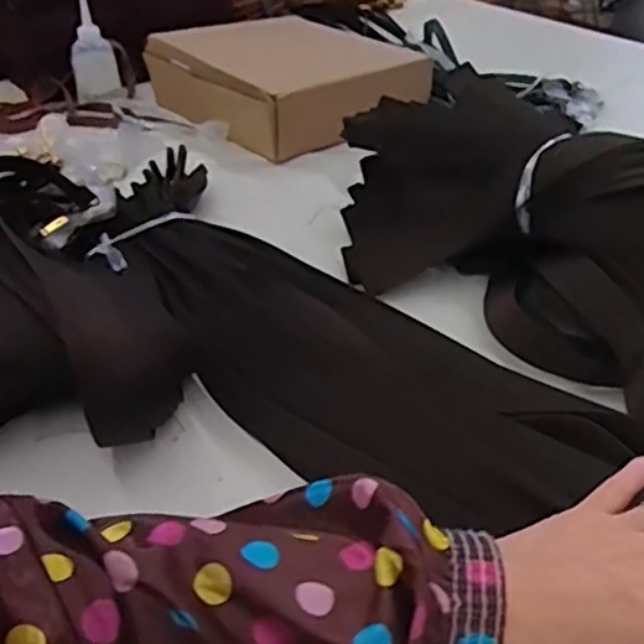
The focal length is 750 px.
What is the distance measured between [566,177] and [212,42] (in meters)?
0.667

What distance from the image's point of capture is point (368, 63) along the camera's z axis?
1125mm

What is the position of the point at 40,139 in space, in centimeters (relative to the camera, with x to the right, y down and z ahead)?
(-26.2, -17.0, 71.7)

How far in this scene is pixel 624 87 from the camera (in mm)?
1079

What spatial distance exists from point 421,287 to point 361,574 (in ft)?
1.322

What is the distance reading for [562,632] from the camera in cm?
32.4

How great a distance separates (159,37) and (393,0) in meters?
0.638

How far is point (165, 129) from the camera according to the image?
3.542 feet

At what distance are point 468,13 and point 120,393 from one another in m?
1.359

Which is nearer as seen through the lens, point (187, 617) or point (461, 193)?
point (187, 617)

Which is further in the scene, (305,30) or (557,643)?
(305,30)

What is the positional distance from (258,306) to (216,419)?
0.355ft

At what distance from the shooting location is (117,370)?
0.506 metres

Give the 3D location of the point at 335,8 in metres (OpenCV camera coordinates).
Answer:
(0.026, -0.596, 1.462)

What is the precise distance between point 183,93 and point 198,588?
0.908 meters

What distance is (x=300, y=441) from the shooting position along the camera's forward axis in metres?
0.557

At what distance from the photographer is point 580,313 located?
578mm

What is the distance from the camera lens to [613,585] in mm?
325

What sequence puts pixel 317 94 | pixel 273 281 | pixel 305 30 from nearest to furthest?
pixel 273 281 < pixel 317 94 < pixel 305 30

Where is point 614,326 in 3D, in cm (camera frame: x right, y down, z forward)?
(21.7, 0.3, 55.5)

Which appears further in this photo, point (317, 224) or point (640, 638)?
point (317, 224)

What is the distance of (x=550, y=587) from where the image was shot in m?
0.326

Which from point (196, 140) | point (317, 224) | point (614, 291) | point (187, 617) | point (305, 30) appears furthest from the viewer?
point (305, 30)
